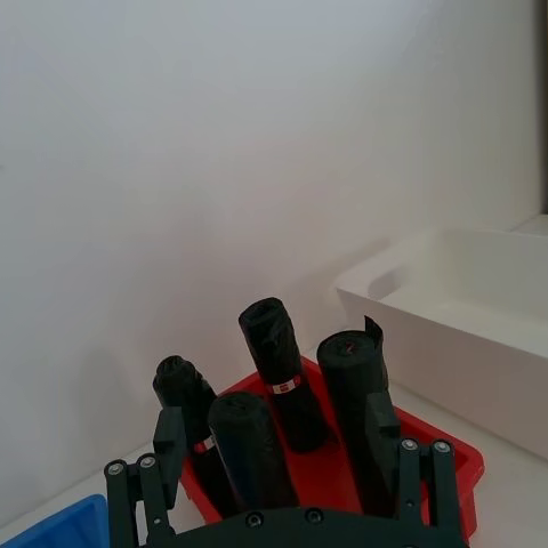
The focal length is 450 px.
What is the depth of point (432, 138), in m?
0.67
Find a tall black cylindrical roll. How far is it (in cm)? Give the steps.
Pixel: (266, 324)
Endpoints: (265, 383), (302, 369)
Size in the image = √((302 - 265)² + (383 - 369)²) = 40 px
True size ≈ 3.7 cm
Distance from the camera = focal length × true size / size in the image = 450 × 3.7 / 40 = 41.6 cm
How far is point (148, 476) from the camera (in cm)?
15.4
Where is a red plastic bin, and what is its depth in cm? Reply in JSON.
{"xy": [331, 490], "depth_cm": 40.2}
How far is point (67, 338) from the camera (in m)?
0.47
